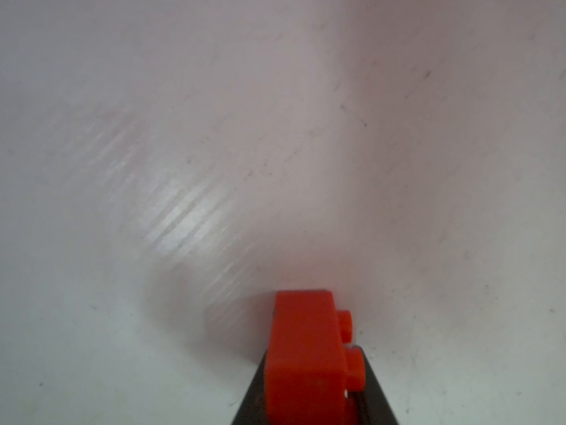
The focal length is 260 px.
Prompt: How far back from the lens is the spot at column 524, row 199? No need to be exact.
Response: 8 cm.

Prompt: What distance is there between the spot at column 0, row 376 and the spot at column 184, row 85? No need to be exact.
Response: 10 cm.

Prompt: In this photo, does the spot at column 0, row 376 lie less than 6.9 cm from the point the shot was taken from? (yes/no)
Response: No.

